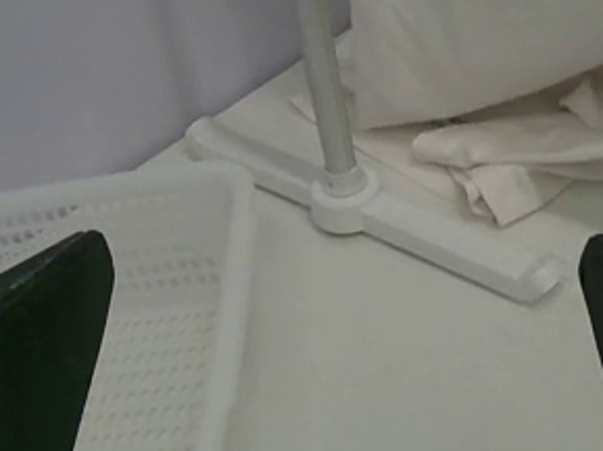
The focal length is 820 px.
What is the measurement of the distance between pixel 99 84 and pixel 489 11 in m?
0.344

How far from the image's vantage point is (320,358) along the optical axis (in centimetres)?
55.5

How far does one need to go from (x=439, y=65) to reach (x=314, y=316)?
0.216 meters

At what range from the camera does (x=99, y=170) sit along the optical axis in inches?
29.59

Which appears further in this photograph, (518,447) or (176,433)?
(176,433)

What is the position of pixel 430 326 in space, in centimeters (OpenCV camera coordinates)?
(8.7, 6.7, 54.9)

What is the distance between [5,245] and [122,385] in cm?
13.7

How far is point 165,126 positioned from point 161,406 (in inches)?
12.12

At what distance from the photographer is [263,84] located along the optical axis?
2.684ft

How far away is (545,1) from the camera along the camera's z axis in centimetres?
53.9

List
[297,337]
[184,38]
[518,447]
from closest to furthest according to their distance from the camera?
[518,447], [297,337], [184,38]

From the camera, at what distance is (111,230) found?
1.944ft

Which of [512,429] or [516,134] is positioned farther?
[516,134]

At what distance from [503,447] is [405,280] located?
14.7 centimetres

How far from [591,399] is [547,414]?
0.028m

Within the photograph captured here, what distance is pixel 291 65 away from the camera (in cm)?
83.8

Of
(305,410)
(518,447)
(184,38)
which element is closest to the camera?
(518,447)

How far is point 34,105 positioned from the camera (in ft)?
2.244

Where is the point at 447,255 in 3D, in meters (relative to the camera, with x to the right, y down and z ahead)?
(0.103, 0.021, 0.570)

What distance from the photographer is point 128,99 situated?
737mm

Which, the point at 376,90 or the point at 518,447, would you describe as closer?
the point at 518,447

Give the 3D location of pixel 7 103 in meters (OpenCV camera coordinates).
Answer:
(-0.237, -0.100, 0.669)

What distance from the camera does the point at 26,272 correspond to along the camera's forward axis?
124 mm
